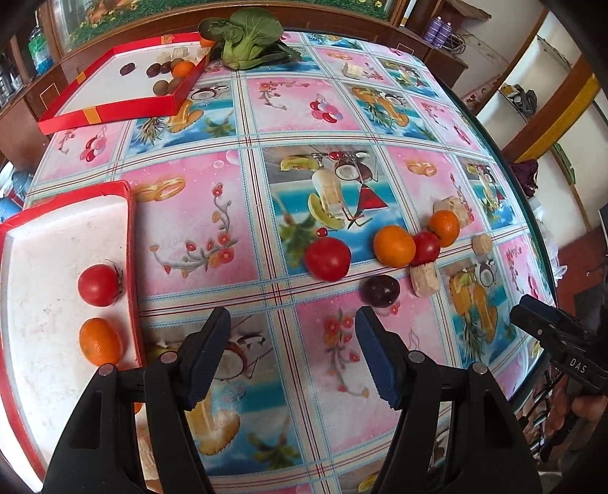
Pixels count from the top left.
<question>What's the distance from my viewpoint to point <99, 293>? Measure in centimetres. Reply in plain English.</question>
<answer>From the lens, point <99, 293> is about 11.8 centimeters away.</answer>
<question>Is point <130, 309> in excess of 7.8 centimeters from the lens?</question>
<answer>yes</answer>
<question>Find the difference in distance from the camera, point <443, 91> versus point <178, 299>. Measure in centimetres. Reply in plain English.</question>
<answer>Seen from the camera, point <443, 91> lies further off than point <178, 299> by about 22.6 centimeters.</answer>
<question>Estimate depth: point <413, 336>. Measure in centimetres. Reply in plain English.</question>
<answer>From the lens, point <413, 336> is about 16.8 centimeters away.</answer>
